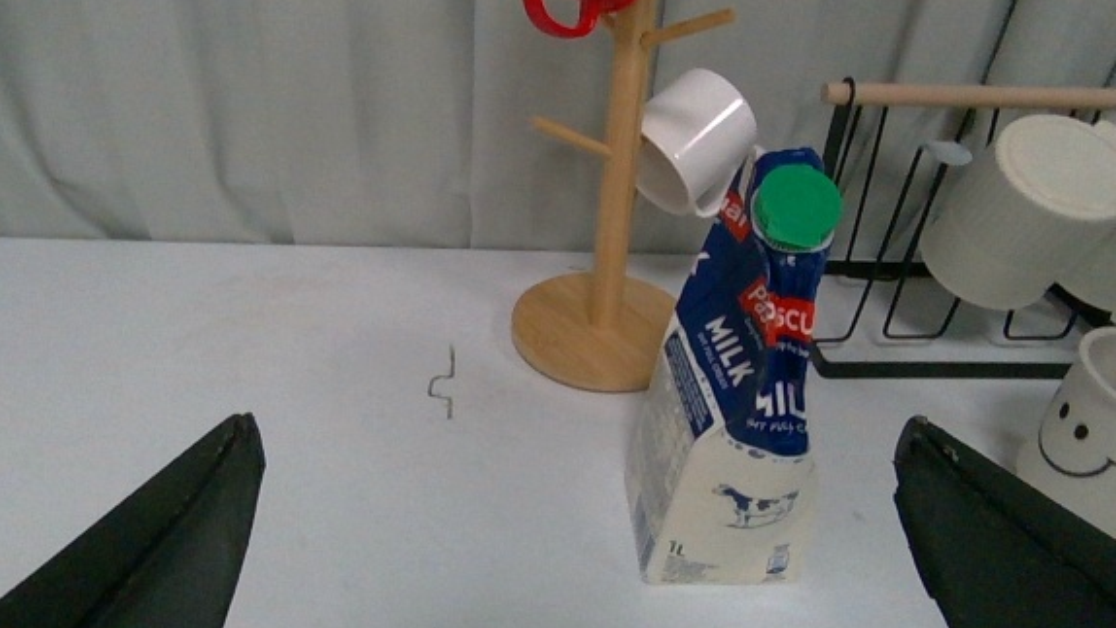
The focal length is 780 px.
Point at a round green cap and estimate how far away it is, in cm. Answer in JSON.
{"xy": [798, 203], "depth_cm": 28.0}
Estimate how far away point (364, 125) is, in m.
0.561
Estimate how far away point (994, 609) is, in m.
0.083
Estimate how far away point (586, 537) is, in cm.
39.9
